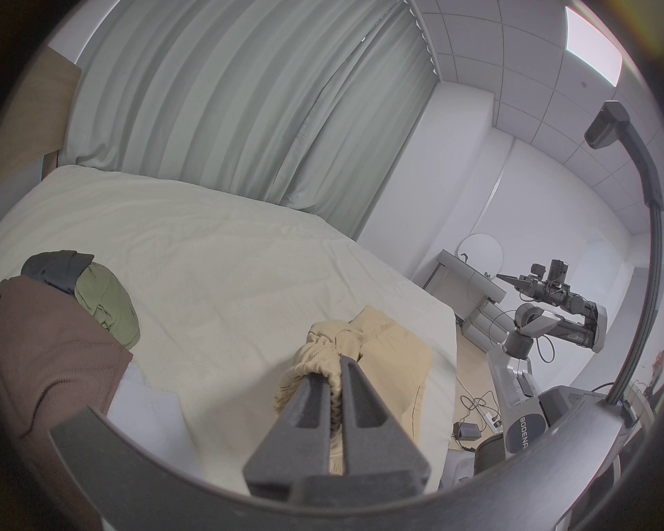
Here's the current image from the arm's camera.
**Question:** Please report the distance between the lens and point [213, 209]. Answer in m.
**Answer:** 0.65

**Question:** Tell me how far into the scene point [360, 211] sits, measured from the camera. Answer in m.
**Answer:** 2.13

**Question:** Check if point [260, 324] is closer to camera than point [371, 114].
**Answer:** Yes.

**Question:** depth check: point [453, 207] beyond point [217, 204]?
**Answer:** Yes.

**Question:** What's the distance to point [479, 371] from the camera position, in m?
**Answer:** 1.32

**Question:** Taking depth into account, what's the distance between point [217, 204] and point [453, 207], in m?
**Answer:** 2.74

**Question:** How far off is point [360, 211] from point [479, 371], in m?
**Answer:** 2.23

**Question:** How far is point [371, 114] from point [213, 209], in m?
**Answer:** 1.60

